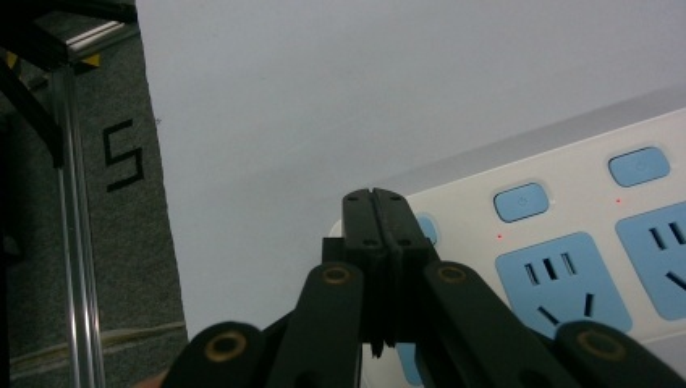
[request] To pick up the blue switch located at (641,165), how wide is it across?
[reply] It measures about 0.011 m.
